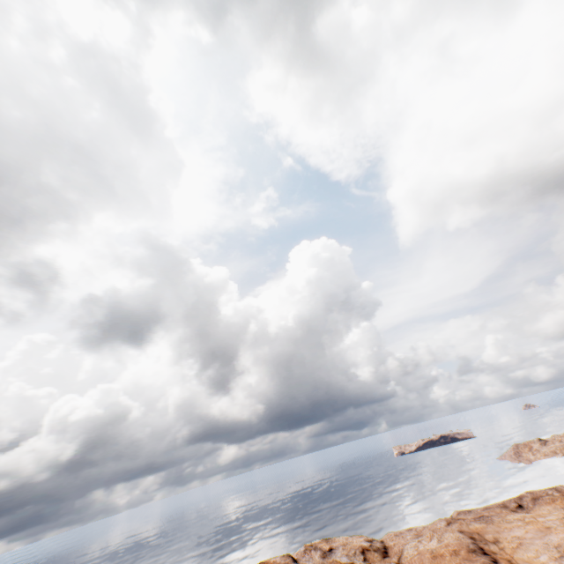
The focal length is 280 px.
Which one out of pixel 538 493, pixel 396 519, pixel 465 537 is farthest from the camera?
pixel 396 519

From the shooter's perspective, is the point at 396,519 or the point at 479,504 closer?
the point at 479,504

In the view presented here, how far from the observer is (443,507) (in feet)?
245

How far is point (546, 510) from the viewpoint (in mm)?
42000

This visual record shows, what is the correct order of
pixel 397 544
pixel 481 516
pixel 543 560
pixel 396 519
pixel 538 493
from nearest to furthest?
1. pixel 543 560
2. pixel 397 544
3. pixel 481 516
4. pixel 538 493
5. pixel 396 519

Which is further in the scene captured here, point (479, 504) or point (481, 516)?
point (479, 504)

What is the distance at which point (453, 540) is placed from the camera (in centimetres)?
3061

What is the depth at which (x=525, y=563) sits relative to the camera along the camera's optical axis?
26.8 meters

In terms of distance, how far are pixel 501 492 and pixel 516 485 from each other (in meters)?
6.04

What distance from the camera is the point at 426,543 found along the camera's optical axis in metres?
33.3

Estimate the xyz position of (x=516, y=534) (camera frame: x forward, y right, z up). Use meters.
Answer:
(32.34, 26.94, -28.96)

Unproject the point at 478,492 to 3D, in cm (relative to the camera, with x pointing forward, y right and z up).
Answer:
(7856, 5487, -5855)

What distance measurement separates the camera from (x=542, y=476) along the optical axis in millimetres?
77875

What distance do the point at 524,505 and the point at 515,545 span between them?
20626 mm

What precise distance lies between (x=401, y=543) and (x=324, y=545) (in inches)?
396

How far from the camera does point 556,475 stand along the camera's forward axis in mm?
75875

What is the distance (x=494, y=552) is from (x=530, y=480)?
70.5 meters

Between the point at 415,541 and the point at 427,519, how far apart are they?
4899 centimetres

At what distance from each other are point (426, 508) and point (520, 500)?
131ft

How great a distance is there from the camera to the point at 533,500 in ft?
149

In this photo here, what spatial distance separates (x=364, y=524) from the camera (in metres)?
77.0

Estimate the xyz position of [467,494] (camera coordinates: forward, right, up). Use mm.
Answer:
(78812, 51844, -59479)
